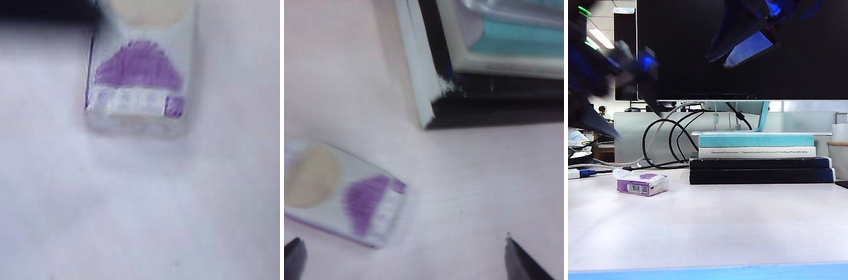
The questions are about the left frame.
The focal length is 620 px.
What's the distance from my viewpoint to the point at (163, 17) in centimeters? 33.0 cm
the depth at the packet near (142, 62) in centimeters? 31.5 cm
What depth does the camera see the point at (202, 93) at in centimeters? 34.3 cm
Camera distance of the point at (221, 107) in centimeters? 34.1 cm
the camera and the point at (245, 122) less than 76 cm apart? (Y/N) Y
